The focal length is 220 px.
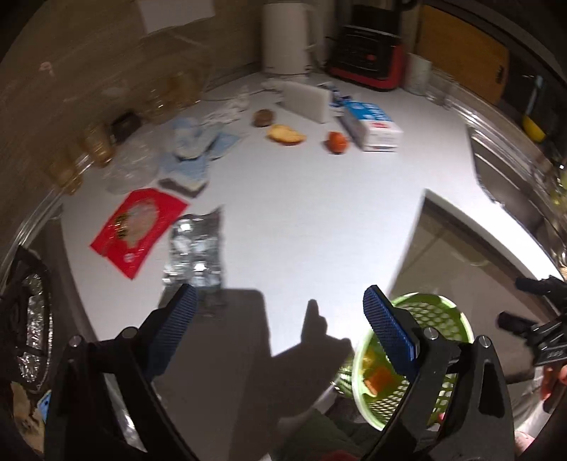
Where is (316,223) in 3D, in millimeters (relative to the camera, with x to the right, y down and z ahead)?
(40, -8, 226)

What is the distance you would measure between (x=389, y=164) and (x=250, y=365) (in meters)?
0.31

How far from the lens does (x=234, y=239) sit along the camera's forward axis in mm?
219

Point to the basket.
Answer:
(443, 319)

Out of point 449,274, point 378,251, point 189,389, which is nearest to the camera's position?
point 189,389

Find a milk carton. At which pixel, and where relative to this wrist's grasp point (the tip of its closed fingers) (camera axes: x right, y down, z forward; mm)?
(372, 128), offset (132, -181, 133)

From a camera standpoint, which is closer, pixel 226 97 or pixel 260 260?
pixel 260 260

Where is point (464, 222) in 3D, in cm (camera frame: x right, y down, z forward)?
(27.7, -1.4, 23.8)

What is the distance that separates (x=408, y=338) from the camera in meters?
0.06

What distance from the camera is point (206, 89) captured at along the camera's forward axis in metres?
0.48

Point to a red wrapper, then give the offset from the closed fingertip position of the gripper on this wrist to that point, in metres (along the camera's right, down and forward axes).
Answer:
(138, 227), offset (-0.165, -0.039, 0.088)

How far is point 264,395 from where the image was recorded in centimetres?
13.6

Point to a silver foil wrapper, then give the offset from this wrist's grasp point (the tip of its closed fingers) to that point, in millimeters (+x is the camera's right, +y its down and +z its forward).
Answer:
(195,248), offset (-80, -18, 67)

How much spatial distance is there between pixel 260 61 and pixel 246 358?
2.636 feet

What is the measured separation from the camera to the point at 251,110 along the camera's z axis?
0.39 m

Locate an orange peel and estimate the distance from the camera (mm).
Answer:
(337, 142), 274 mm

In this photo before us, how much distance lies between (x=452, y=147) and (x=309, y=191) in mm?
360

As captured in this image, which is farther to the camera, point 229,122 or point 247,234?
point 229,122

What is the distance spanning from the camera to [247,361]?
0.15m

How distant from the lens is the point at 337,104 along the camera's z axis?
377 mm

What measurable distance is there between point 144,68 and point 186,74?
0.356 feet

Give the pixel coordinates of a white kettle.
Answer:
(287, 39)

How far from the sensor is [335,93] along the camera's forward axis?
0.38 m
